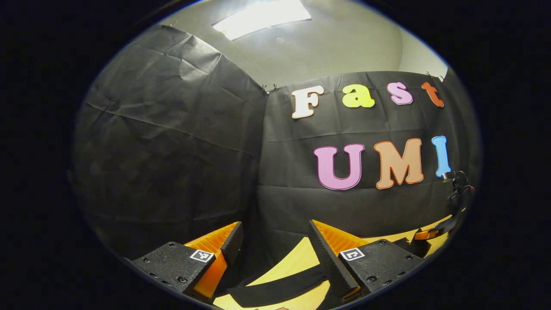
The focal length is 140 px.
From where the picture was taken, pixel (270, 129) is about 1.086 m away.
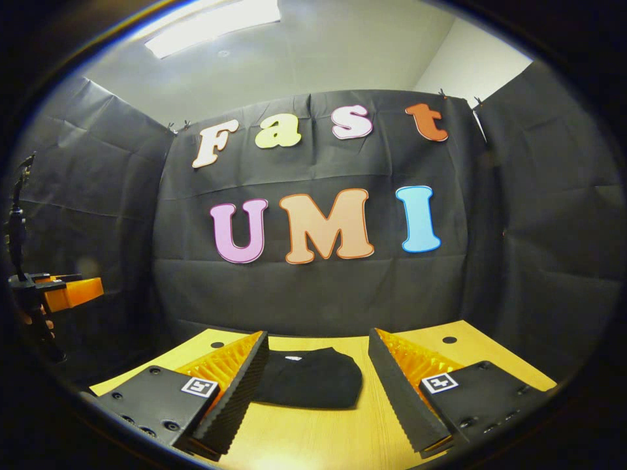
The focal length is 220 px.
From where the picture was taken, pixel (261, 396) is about 0.350 m away.
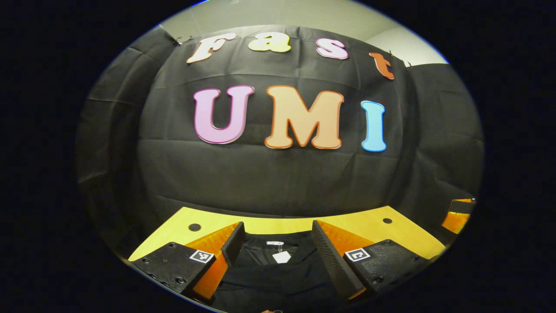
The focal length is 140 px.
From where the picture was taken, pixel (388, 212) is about 0.503 m away.
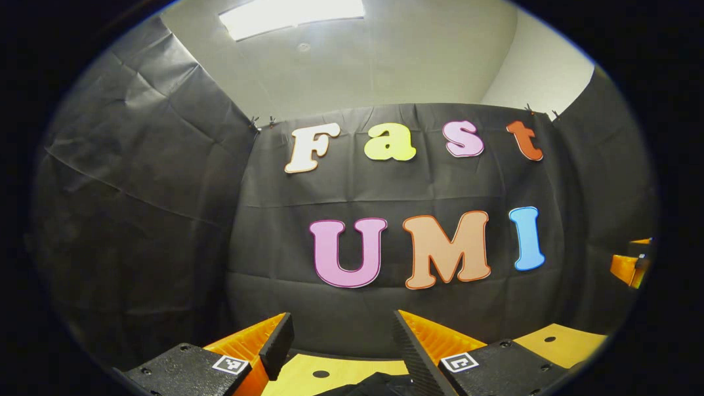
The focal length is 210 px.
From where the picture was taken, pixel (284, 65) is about 1.103 m away.
